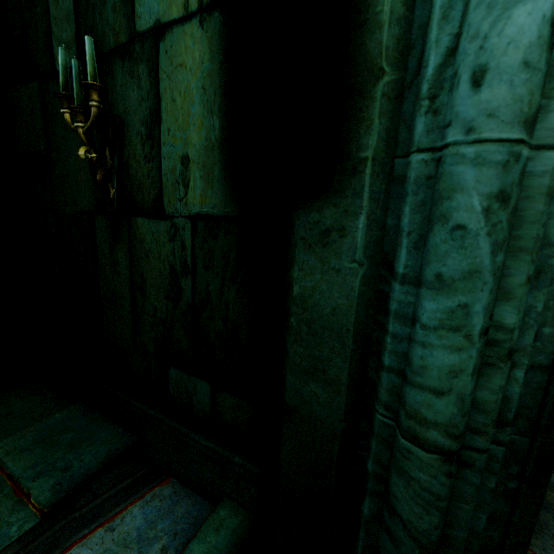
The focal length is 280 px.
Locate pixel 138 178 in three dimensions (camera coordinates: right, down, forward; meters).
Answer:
(-0.93, -0.66, 1.87)

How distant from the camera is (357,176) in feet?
2.13

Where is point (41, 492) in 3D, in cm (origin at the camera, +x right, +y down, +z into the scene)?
(-135, 123, 159)

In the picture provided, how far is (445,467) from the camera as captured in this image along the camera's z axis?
579mm

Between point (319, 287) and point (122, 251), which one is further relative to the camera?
point (122, 251)

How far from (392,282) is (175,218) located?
1.50m

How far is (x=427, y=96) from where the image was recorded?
535 millimetres

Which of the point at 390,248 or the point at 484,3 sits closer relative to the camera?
the point at 484,3

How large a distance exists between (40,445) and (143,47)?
2.67 metres

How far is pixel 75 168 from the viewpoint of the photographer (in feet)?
7.23

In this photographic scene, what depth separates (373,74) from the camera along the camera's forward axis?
601mm

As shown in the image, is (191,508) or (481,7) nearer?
(481,7)

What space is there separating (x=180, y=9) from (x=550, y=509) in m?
3.60

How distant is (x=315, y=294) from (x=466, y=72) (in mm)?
529

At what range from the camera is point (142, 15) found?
1621 mm

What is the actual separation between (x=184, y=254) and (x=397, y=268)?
1445mm

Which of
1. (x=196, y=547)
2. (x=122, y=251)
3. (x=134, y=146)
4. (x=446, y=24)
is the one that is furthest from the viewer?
(x=122, y=251)

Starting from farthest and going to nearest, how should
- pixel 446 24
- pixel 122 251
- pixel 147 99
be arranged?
pixel 122 251
pixel 147 99
pixel 446 24

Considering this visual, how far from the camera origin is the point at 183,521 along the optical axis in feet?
5.00

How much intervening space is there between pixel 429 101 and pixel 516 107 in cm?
15

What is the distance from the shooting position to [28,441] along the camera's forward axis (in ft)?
6.31

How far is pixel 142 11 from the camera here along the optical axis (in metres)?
1.62

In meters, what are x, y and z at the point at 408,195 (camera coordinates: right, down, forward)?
(0.28, -0.17, 0.58)
